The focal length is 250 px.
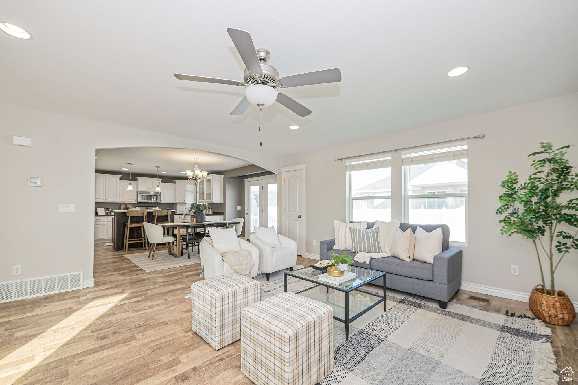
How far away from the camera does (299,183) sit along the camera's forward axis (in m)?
5.84

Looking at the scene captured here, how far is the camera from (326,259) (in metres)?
3.93

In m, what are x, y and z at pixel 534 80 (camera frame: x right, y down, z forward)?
(2.51, -1.15, 2.53)

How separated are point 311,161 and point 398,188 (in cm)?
207

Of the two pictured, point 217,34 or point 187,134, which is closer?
point 217,34

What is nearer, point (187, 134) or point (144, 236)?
point (187, 134)

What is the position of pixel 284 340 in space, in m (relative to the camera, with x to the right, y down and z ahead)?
(-0.03, 0.91, 1.52)

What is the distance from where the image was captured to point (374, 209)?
15.1ft

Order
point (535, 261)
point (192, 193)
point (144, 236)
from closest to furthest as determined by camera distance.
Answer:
point (535, 261) < point (144, 236) < point (192, 193)

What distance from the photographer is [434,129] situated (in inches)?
151

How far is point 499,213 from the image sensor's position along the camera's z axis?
2834mm

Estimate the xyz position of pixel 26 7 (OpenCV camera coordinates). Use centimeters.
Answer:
(-168, -118, 158)

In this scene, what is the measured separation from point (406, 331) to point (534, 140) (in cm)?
284

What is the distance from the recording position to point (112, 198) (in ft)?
28.7

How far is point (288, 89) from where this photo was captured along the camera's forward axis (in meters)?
2.74

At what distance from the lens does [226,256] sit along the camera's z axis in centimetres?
349

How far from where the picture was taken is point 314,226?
5461 millimetres

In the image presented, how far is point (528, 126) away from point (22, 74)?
5621 mm

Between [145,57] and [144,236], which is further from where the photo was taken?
[144,236]

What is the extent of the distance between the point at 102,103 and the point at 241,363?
3.32 meters

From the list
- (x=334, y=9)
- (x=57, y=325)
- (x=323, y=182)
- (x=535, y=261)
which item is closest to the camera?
(x=334, y=9)

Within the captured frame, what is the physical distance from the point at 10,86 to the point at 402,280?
5.03m

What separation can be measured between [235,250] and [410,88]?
3.11m
